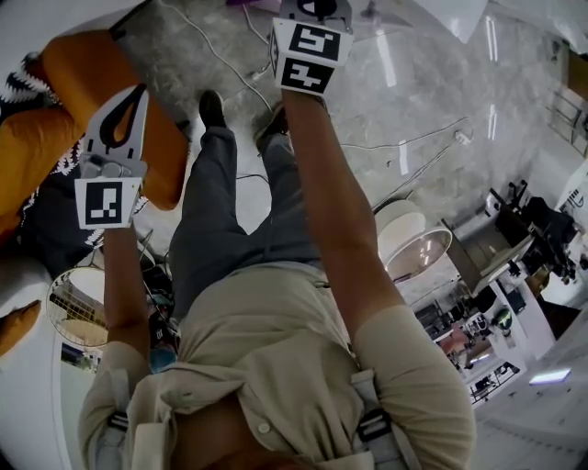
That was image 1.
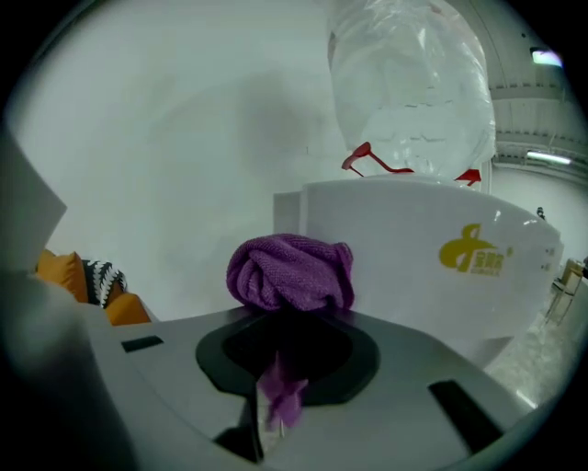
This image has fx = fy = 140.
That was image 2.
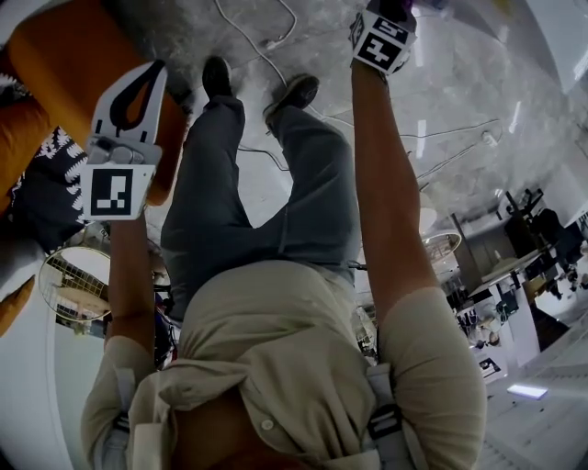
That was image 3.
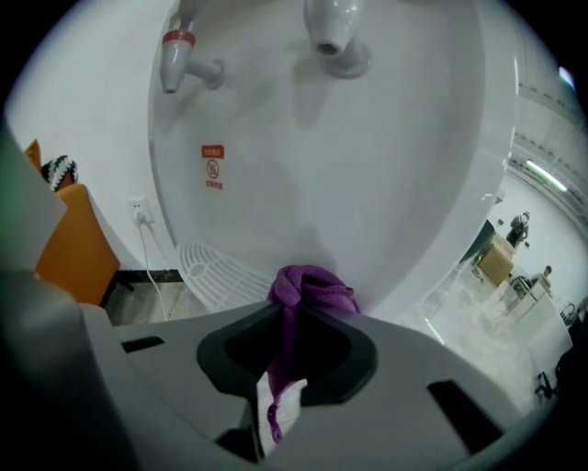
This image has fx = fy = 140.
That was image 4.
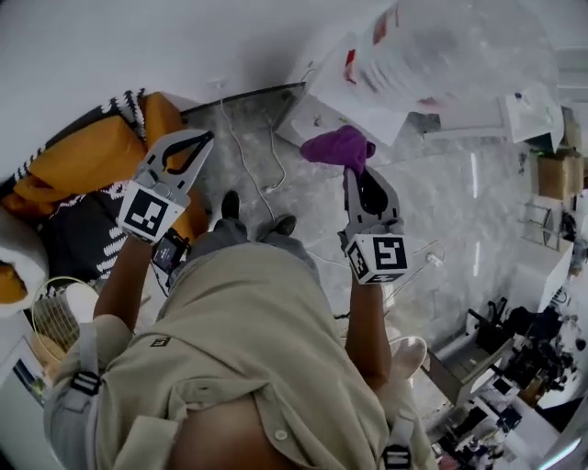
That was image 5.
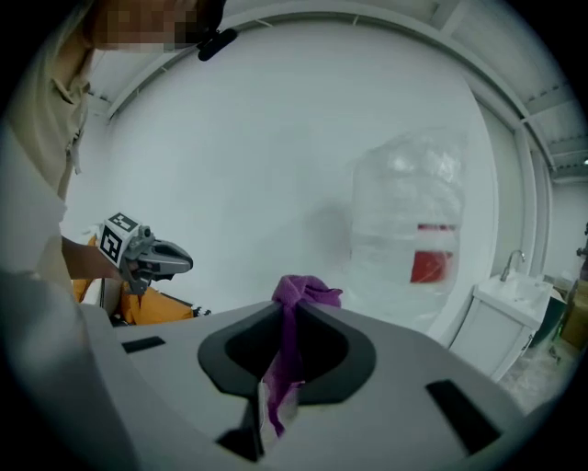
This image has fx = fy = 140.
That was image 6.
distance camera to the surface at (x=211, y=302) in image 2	39.8 cm
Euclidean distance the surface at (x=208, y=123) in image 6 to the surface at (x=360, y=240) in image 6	99.3 cm
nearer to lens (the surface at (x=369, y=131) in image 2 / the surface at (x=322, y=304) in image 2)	The surface at (x=322, y=304) in image 2
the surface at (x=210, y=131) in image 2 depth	27.6 cm
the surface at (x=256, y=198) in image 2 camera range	35.1 cm
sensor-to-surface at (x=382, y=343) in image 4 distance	4.9 cm
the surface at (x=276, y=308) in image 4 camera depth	9.7 cm
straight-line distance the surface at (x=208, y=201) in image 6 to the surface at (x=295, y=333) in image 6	69.8 cm
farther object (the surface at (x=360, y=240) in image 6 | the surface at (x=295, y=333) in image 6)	The surface at (x=360, y=240) in image 6
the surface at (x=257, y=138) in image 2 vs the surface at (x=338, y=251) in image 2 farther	The surface at (x=257, y=138) in image 2
